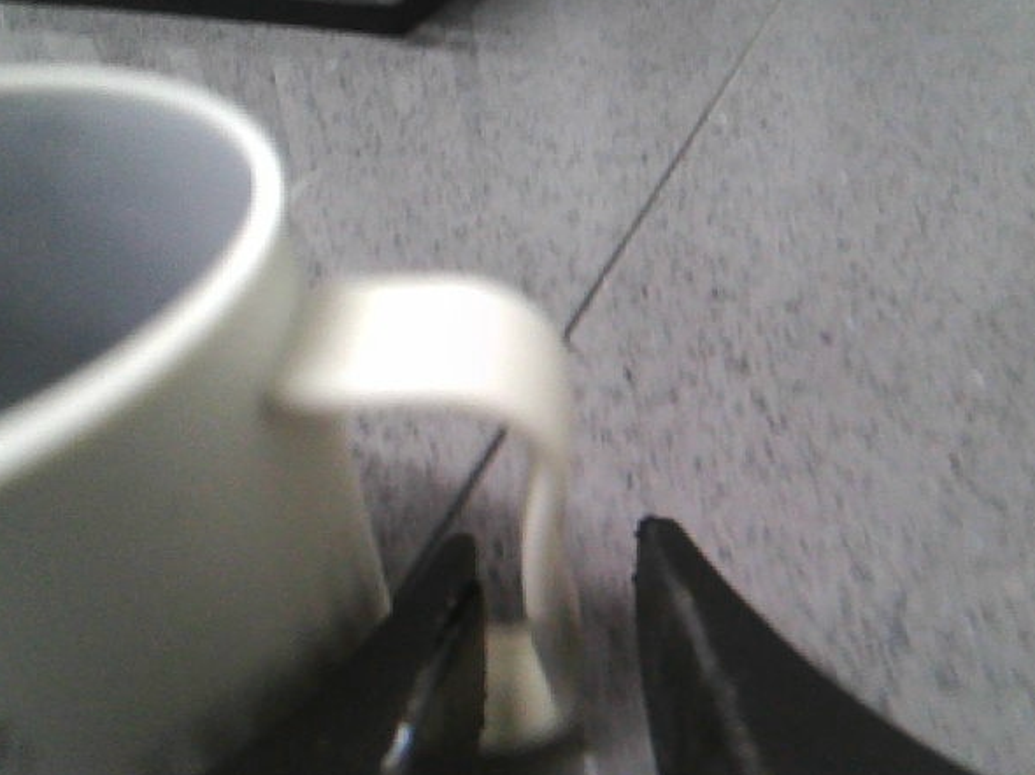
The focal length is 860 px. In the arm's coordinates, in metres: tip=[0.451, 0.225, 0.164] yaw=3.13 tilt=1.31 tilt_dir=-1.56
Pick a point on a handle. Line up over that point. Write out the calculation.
Handle: at (520, 414)
Spot straight below the gripper: (568, 593)
Offset right in the image ~ 0.001 m
Offset up in the image ~ -0.025 m (measured parallel to the ground, though from here the point appears above the landing spot)
Image right, in the arm's axes = (cos(yaw), sin(yaw)) = (cos(3.13), sin(3.13)) = (-1.000, 0.012)
Image up, in the arm's axes = (-sin(yaw), cos(yaw)) = (-0.012, -1.000)
Move = offset right * image right + offset up * image up = 0.001 * (-1.000, 0.012) + (-0.025) * (-0.012, -1.000) = (-0.001, 0.025) m
Target = tip + move = (0.451, 0.225) + (-0.001, 0.025) = (0.450, 0.250) m
Length of the move = sqrt((-0.001)**2 + 0.025**2) = 0.025 m
Lined up to begin with (within 0.02 m)? 0.025 >= 0.02, so no
